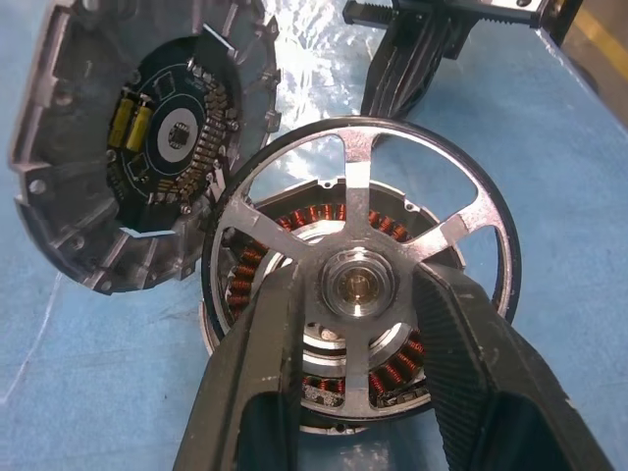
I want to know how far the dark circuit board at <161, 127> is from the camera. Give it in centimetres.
9.8 cm
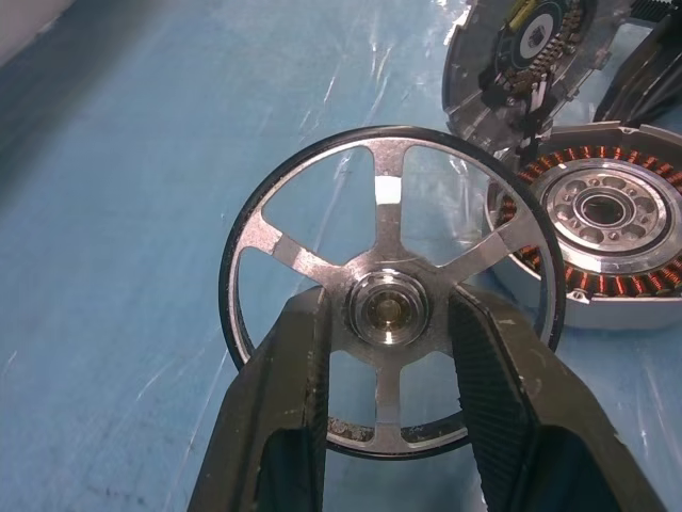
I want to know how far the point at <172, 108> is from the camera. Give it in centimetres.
31.9 cm
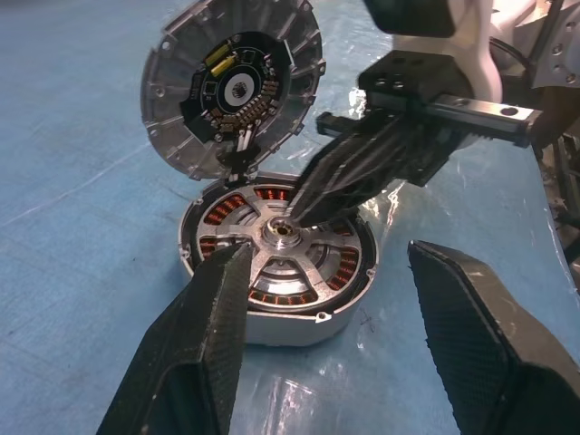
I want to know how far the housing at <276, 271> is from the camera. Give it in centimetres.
15.3 cm
